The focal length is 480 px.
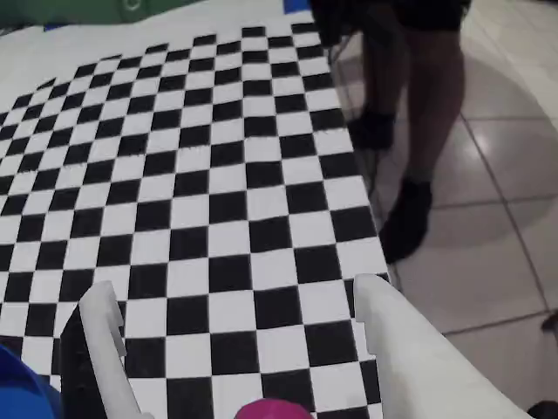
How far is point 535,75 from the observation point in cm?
122.2

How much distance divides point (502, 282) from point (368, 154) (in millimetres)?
347

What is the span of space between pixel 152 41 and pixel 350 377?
0.311 m

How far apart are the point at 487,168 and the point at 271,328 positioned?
861mm

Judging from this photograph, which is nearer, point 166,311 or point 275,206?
point 166,311

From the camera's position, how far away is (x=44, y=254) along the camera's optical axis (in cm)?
21.8

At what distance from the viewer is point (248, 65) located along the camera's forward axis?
0.327 meters

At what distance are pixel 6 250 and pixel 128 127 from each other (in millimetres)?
115

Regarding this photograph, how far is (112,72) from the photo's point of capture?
329 millimetres

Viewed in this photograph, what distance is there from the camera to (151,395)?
17.3 cm

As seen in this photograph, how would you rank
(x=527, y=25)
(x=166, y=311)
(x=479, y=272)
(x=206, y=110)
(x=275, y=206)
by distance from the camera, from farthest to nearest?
1. (x=527, y=25)
2. (x=479, y=272)
3. (x=206, y=110)
4. (x=275, y=206)
5. (x=166, y=311)

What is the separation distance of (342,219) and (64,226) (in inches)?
5.98

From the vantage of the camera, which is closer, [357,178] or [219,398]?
[219,398]

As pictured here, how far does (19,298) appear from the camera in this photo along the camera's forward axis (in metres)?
0.199

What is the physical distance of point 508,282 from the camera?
2.520 feet

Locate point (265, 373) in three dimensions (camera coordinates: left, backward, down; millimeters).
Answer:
(20, -183, 68)

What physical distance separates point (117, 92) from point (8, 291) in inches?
6.69

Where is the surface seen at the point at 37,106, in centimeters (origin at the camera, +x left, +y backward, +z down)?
(21.7, -30.7, -7.7)

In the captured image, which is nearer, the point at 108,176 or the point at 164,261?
the point at 164,261

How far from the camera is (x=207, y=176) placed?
0.254 m

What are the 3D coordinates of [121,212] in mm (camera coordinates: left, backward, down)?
(103, -237, 4)

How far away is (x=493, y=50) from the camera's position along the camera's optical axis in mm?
1296

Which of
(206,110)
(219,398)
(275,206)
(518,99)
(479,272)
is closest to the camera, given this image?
(219,398)
